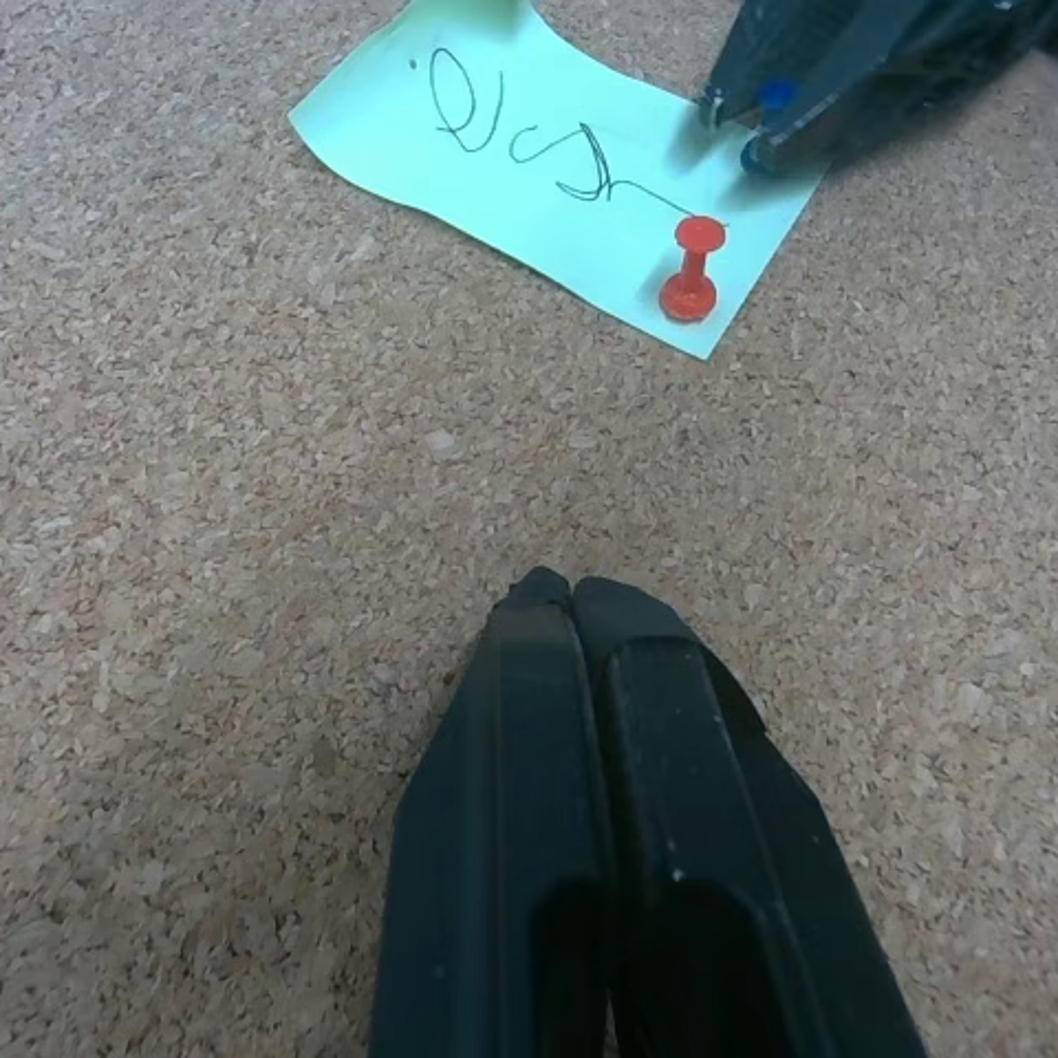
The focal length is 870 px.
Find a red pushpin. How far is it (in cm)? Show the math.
Position in the image: (688, 296)
Edge pixels: (684, 319), (699, 217)
Size in the image = √((699 - 684)² + (319 - 217)²) = 103 px
True size ≈ 1.5 cm
Distance from the camera = focal length × true size / size in the image = 870 × 1.5 / 103 = 12.7 cm
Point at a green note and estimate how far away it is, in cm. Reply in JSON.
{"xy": [463, 115], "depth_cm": 14.5}
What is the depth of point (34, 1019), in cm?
8.4
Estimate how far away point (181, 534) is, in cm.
10.8
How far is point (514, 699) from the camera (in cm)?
7.0
